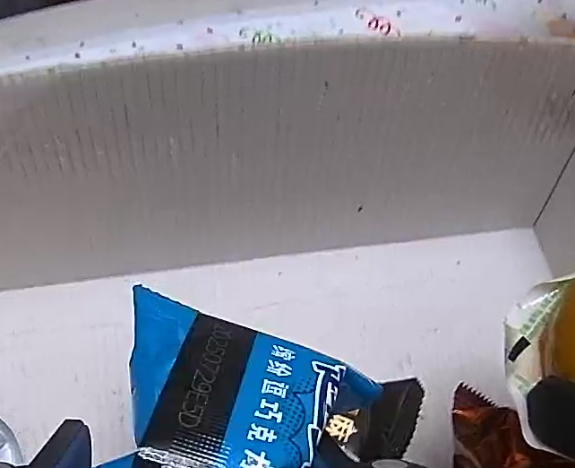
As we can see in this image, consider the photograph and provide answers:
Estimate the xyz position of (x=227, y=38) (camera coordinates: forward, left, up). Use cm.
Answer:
(37.2, 3.2, 11.2)

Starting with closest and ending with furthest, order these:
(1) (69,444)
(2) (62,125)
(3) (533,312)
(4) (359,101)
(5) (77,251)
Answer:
(1) (69,444) < (3) (533,312) < (2) (62,125) < (4) (359,101) < (5) (77,251)

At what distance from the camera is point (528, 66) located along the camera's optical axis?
226mm

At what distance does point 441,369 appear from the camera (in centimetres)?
26.1

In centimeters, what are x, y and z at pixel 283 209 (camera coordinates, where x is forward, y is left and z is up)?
(26.1, 0.2, 1.0)

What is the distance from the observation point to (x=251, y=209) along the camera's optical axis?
0.257m

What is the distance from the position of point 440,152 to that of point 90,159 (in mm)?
130

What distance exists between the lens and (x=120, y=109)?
0.207 m

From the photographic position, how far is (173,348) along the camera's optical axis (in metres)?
0.135

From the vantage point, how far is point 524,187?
28.1 cm

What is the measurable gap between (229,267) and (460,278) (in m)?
0.101

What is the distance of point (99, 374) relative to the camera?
0.247m

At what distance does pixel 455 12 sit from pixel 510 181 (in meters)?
0.178

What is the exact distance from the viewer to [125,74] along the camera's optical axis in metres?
0.199

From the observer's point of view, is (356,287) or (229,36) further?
(229,36)

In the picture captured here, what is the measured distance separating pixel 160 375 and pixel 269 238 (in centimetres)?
14.8

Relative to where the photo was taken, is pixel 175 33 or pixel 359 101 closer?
pixel 359 101

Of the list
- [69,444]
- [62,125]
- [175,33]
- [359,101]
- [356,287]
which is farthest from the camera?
[175,33]

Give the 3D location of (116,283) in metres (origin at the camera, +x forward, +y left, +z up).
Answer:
(0.270, 0.070, -0.020)

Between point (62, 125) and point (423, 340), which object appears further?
point (423, 340)

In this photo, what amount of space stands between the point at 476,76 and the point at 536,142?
4.9 cm

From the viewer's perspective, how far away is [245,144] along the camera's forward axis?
23.1 centimetres

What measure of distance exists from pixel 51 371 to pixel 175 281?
6.3 cm
